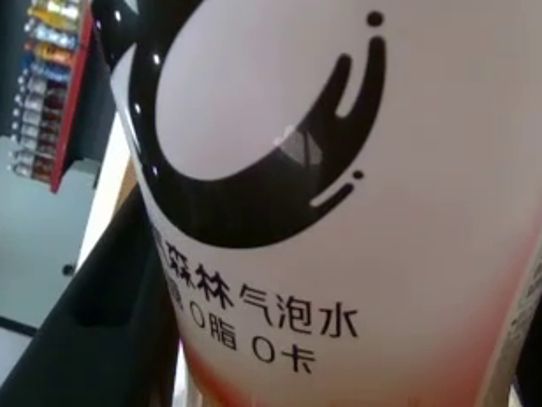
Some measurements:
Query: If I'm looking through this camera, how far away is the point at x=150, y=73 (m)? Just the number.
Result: 0.061
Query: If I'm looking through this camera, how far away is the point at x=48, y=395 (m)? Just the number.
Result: 0.071
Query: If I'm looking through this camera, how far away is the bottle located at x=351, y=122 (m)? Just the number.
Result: 0.056
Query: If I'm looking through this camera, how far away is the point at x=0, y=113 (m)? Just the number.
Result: 2.396
